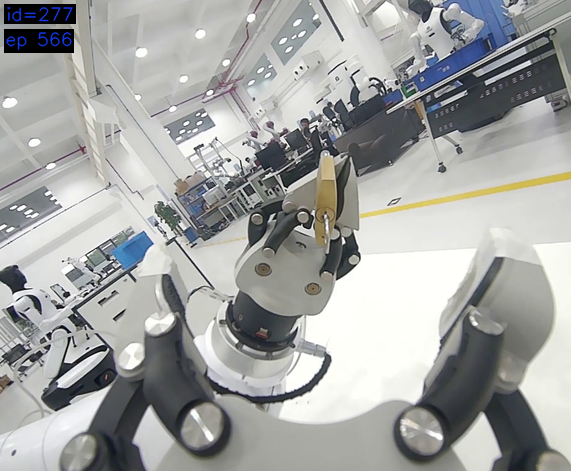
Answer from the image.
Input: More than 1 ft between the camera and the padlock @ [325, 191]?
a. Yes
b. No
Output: b
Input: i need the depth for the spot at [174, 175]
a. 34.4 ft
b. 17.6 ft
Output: b
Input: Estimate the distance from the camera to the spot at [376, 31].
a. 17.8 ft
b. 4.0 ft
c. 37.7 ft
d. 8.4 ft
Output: a
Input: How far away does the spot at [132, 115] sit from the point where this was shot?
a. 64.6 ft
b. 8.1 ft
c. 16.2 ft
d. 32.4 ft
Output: c
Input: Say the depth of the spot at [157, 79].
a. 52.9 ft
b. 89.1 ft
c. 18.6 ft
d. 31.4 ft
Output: c
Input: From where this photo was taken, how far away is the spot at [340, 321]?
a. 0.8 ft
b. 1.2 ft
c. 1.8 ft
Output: c
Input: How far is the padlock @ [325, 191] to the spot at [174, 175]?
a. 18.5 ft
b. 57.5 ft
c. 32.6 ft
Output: a
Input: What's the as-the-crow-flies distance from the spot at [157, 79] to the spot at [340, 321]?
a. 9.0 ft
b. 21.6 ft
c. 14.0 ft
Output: b
